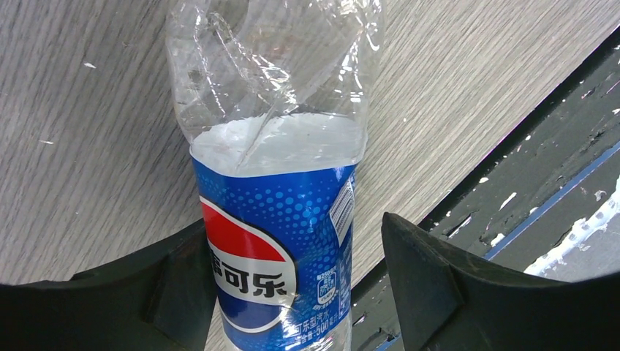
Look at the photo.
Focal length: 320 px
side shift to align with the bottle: Left 0.01 m.
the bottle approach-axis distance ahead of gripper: 0.02 m.
